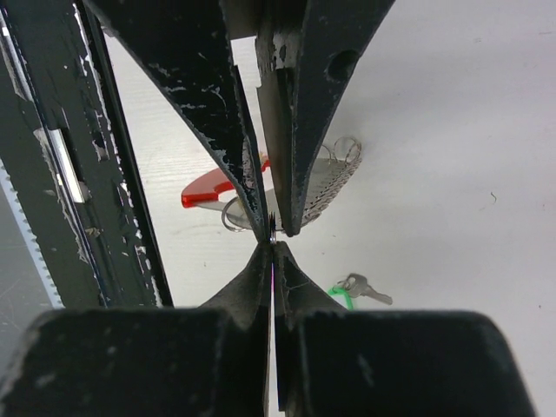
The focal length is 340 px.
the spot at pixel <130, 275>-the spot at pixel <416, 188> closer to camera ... the spot at pixel <416, 188>
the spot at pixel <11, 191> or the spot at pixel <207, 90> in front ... the spot at pixel <207, 90>
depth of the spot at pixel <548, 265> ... 30.0 centimeters
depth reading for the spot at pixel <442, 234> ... 29.8 centimeters
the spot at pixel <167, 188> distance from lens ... 30.9 centimeters
